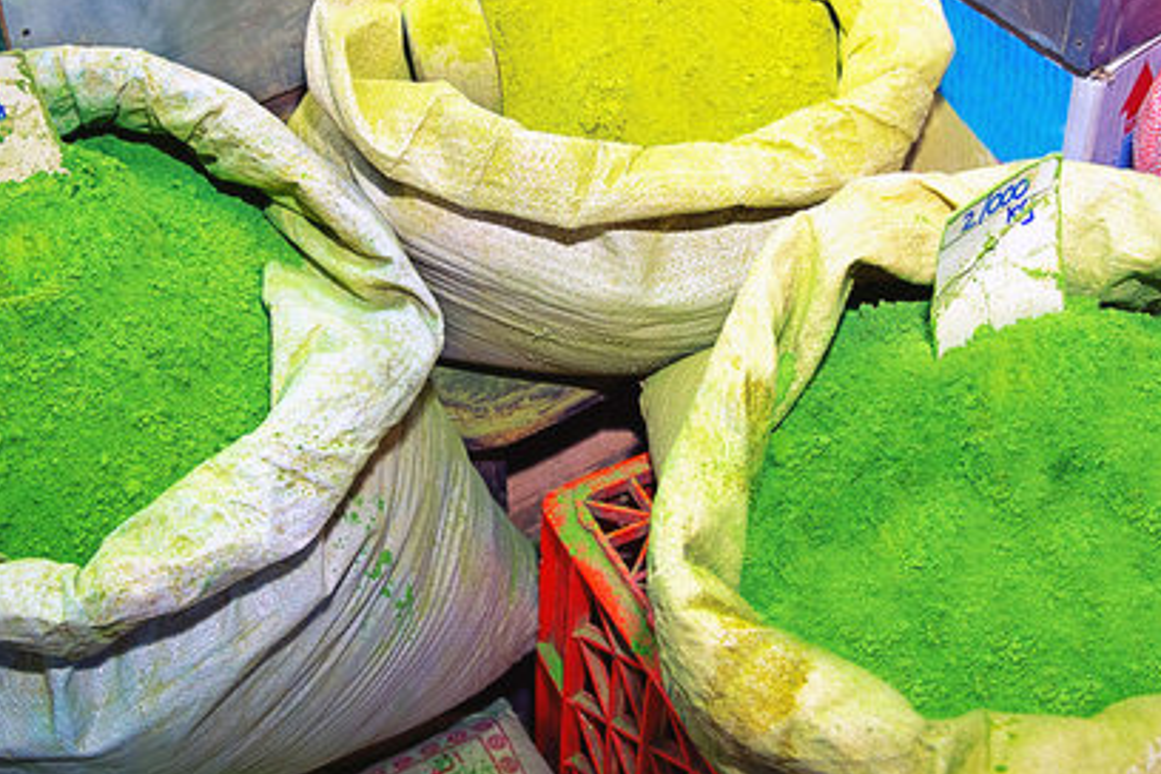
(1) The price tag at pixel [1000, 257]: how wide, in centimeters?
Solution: approximately 9 centimeters
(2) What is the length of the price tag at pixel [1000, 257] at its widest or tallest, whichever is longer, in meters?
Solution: approximately 0.15 meters
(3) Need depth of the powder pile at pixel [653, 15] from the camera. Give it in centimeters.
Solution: approximately 161 centimeters
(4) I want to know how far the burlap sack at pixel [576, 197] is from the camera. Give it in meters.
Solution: approximately 1.49 meters
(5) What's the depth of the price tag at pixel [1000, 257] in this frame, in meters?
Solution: approximately 1.41 meters
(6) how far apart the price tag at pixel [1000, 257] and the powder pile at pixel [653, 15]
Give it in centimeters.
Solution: approximately 35 centimeters
